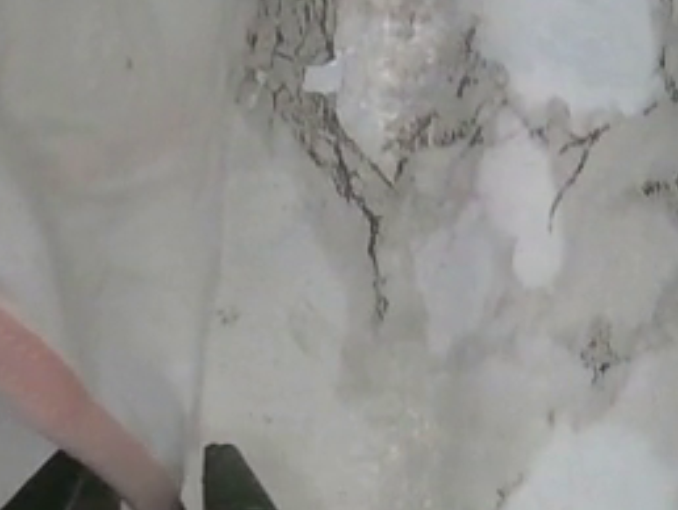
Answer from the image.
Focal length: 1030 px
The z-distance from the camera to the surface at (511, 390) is nineteen centimetres.
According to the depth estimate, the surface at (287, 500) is eighteen centimetres from the camera.
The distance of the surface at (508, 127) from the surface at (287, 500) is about eight centimetres.
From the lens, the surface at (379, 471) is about nineteen centimetres away.
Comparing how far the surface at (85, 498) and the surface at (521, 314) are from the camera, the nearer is the surface at (85, 498).
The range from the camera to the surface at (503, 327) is nineteen centimetres.
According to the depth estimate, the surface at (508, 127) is twenty centimetres from the camera.
